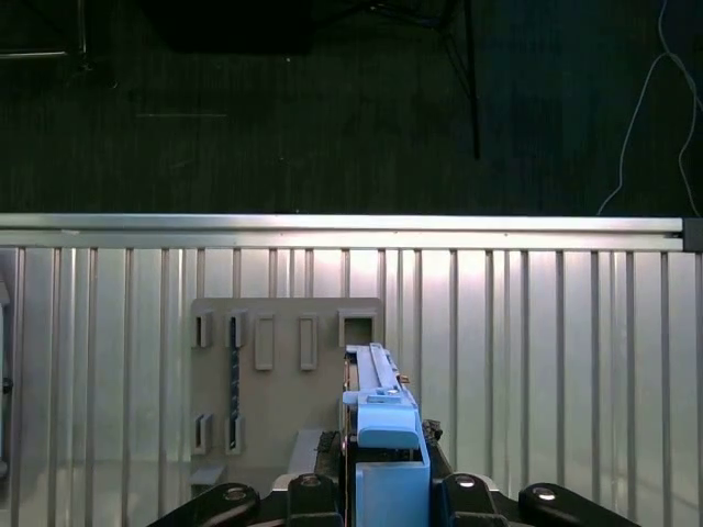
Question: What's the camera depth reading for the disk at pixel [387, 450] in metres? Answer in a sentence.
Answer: The distance from the camera to the disk at pixel [387, 450] comes out to 0.13m.

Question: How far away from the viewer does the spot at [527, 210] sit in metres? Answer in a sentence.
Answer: In camera coordinates, the spot at [527, 210] has a depth of 1.31m.

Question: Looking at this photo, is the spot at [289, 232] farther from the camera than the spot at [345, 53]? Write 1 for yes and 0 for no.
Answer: 0

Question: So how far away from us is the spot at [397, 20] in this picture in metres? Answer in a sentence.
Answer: The z-distance from the camera to the spot at [397, 20] is 1.30m.

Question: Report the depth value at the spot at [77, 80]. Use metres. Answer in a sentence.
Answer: The spot at [77, 80] has a depth from the camera of 1.28m.

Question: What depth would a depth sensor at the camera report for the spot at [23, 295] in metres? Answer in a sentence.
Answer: The spot at [23, 295] appears at a camera distance of 0.47m.

